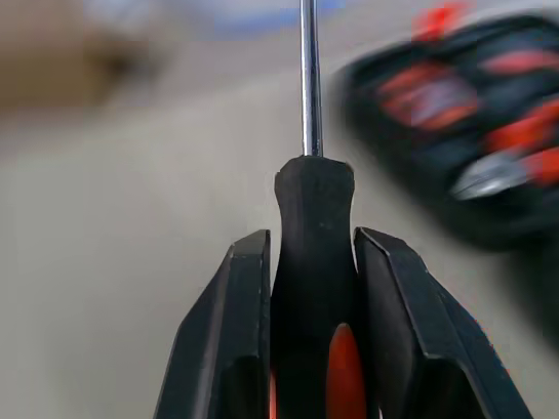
Input: If you stretched a string from the spot at (441, 170) straight to the spot at (220, 300), how long would it be?
Output: Taking depth into account, the spot at (441, 170) and the spot at (220, 300) are 145 millimeters apart.
Input: I want to know how far the spot at (383, 368) is from the camera.
Output: The distance between the lens and the spot at (383, 368) is 69 millimeters.
Input: How far does the spot at (425, 318) sit from the spot at (383, 368)?
Output: The straight-line distance between the spot at (383, 368) and the spot at (425, 318) is 14 millimeters.
